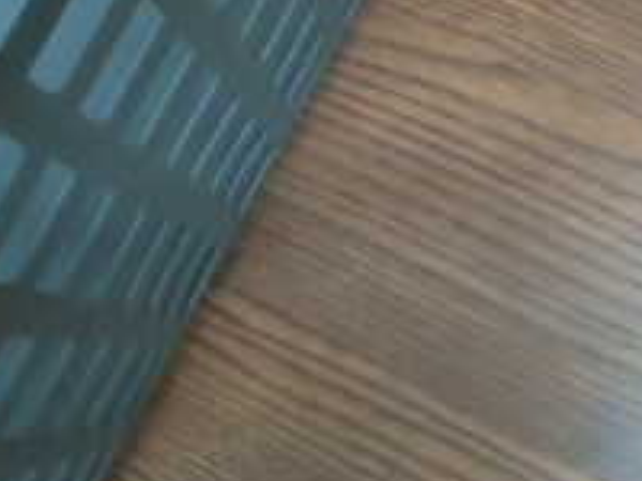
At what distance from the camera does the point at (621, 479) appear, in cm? Around 35 cm.
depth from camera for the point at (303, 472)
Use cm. Around 38 cm.
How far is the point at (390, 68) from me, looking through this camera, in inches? Around 16 in.
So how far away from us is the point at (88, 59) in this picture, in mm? Around 197 mm.
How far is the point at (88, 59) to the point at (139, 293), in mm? Around 108 mm.
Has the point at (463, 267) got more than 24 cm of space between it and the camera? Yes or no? Yes.
